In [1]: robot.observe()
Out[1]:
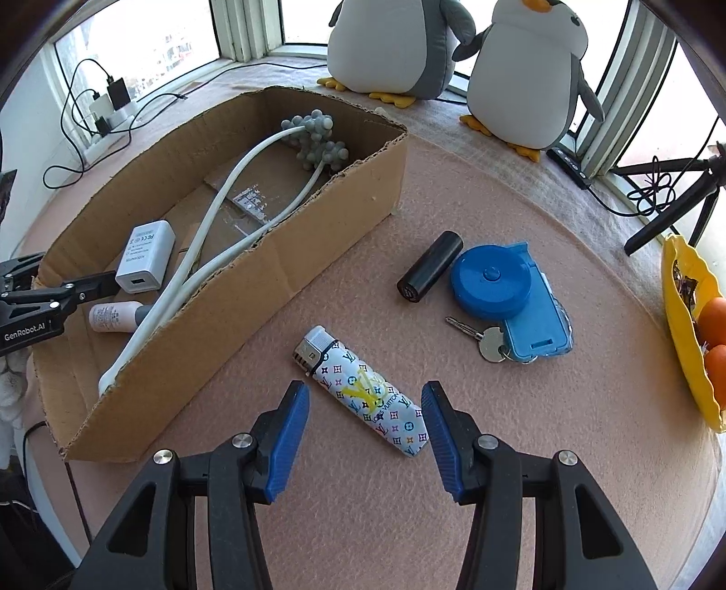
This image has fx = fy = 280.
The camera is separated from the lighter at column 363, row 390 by 0.13 metres.
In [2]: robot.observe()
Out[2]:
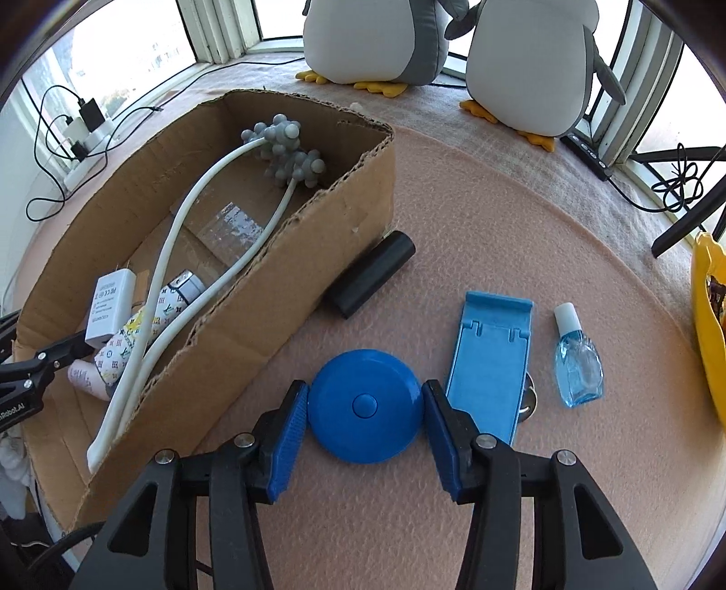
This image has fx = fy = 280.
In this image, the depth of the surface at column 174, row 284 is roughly 0.13 metres.
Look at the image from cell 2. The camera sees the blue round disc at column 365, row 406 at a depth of 0.11 metres.
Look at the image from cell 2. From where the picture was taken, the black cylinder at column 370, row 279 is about 0.13 metres away.
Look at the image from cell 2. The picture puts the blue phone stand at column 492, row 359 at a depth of 0.12 metres.
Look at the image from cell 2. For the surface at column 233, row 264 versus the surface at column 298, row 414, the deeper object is the surface at column 233, row 264.
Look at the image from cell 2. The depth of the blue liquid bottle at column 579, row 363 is 0.11 metres.
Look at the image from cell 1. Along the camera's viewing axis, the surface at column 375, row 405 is 0.13 metres out.
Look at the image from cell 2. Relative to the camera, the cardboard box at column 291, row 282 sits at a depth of 0.10 metres.
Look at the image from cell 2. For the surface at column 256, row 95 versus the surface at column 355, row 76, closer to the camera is the surface at column 256, row 95.
